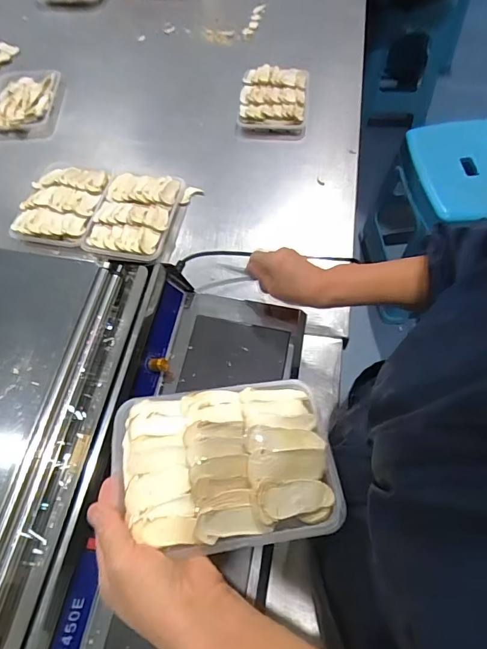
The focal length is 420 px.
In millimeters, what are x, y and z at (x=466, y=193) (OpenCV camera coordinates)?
(669, -393, 1250)

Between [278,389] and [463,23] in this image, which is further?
[463,23]

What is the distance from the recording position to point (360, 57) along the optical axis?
205.8 cm

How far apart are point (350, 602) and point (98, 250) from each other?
574 mm

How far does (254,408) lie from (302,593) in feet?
0.809

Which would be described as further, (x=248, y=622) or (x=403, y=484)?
(x=248, y=622)

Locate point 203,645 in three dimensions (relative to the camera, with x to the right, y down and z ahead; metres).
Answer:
(-0.025, 0.199, 0.258)

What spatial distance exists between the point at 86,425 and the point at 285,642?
10.76 inches

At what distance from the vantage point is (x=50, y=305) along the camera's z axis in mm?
521

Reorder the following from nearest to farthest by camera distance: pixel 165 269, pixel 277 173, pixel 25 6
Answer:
pixel 165 269 → pixel 277 173 → pixel 25 6

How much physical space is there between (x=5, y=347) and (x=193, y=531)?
337mm

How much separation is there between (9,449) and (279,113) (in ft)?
2.320

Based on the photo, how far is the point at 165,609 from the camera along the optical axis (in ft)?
0.868

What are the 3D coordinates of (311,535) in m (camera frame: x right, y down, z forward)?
(0.051, 0.160, 0.317)

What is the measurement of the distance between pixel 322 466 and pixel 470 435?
173 mm

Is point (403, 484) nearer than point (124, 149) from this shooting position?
Yes

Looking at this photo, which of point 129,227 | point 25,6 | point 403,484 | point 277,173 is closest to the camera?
point 403,484

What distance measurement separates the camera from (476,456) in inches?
7.35

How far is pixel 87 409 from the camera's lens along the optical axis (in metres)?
0.448

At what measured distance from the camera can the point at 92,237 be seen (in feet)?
2.222

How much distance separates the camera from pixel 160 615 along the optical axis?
26.2cm

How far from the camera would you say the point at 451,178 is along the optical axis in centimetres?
123.7

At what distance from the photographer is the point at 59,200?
0.688m
